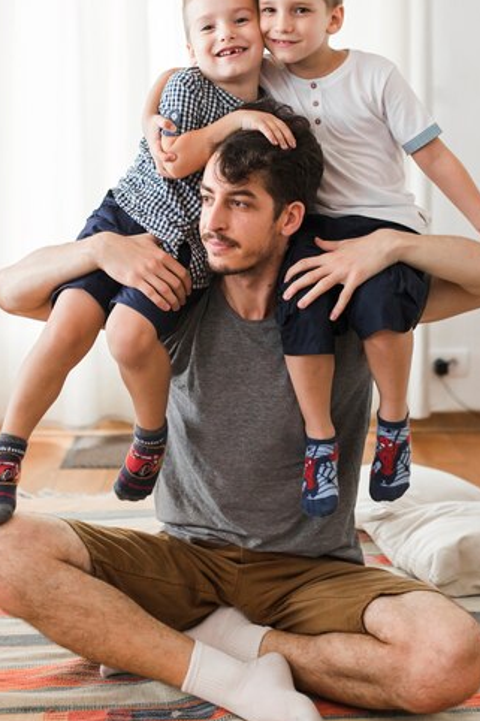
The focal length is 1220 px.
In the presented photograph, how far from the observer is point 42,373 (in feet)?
7.24

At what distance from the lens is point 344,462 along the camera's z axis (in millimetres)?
2344

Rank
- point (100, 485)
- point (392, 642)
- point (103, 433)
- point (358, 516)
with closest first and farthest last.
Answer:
point (392, 642), point (358, 516), point (100, 485), point (103, 433)

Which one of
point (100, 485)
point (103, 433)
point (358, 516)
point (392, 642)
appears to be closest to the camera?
point (392, 642)

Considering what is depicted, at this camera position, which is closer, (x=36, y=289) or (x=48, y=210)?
(x=36, y=289)

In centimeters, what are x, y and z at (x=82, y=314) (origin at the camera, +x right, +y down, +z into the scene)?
(-28, -8, 221)

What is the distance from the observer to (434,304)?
234 centimetres

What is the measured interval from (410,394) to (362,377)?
2244mm

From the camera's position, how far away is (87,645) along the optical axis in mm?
2194

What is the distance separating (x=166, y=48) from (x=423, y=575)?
7.67ft

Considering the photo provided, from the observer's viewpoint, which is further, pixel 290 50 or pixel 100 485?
pixel 100 485

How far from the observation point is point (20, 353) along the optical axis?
4.57 m

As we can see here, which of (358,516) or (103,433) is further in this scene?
(103,433)

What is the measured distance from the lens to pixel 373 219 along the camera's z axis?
7.47 feet

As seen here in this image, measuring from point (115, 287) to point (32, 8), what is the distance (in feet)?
8.15

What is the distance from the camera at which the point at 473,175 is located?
4501mm

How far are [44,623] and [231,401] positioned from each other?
519 mm

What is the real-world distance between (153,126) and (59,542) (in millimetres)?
779

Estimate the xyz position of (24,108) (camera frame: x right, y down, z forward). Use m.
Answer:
(-0.79, -0.92, 4.46)

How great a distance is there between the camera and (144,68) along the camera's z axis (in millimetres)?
4419

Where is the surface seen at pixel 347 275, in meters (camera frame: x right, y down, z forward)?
(0.19, -0.15, 2.11)

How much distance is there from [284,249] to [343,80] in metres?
0.35

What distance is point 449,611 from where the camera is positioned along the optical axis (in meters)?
2.09
